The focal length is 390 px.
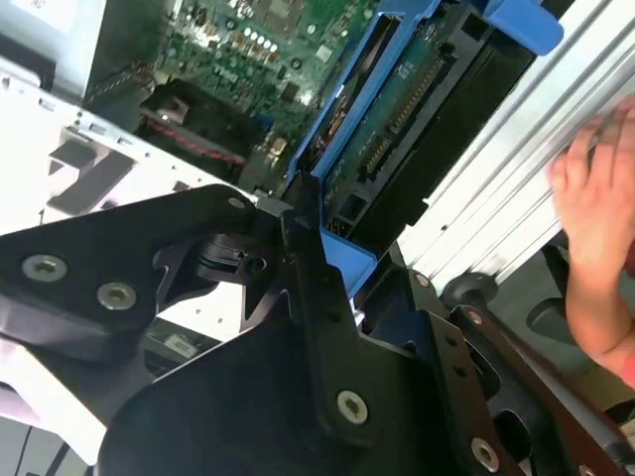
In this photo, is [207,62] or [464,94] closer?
[464,94]

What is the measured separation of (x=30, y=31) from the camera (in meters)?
0.274

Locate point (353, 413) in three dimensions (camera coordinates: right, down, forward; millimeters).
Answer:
(6, 30, 66)

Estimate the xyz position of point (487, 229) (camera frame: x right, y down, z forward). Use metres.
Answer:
(0.238, -0.008, 0.544)

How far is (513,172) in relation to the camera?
493 millimetres

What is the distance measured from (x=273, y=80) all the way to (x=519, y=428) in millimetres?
404

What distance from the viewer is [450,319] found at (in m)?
0.124

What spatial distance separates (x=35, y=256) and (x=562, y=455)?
11.2 cm

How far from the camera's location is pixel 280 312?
0.309 ft

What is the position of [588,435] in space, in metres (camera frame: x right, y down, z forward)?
(0.064, 0.047, 0.091)

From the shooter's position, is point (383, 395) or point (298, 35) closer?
point (383, 395)

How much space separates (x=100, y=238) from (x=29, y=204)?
585 mm

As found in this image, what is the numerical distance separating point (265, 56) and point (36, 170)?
1.130ft

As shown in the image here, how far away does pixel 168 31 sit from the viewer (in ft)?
1.309

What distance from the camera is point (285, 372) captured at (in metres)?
0.076

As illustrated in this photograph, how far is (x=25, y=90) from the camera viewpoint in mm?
284

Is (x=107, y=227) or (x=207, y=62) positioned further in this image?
(x=207, y=62)

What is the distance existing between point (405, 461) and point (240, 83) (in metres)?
0.426

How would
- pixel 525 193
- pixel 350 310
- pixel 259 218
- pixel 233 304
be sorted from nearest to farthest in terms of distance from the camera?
1. pixel 350 310
2. pixel 259 218
3. pixel 525 193
4. pixel 233 304

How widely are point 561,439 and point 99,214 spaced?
0.112 m

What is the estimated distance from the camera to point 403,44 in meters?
0.129

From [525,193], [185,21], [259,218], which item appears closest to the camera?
[259,218]

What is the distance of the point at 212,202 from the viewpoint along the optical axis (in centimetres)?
10.7
